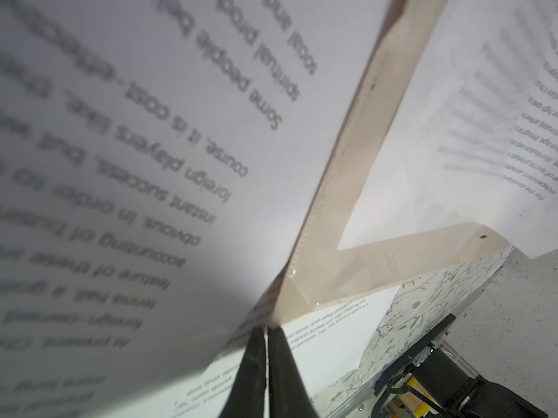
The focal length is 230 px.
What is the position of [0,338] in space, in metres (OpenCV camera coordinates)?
(-0.052, 0.023, 0.042)

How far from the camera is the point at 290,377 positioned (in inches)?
2.63

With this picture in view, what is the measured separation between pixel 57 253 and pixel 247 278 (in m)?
0.044

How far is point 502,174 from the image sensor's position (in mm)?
146

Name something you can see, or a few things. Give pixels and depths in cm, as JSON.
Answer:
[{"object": "tan card folder", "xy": [345, 181], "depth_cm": 7.1}]

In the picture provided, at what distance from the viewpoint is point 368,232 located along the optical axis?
94 millimetres

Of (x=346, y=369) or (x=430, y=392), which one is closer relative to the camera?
(x=346, y=369)

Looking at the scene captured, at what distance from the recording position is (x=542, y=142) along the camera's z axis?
0.466ft

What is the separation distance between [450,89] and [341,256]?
0.063 metres

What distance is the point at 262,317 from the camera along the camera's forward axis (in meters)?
0.086

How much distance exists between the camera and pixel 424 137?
80 millimetres

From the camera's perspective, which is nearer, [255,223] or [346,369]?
[255,223]

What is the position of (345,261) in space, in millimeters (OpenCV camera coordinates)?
(27, 20, 97)

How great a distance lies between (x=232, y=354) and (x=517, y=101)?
0.154m

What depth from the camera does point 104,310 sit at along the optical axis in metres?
0.050

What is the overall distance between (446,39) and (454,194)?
0.079 metres

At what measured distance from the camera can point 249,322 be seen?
0.272 feet

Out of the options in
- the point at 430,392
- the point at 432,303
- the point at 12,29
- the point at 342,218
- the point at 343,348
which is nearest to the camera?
the point at 12,29
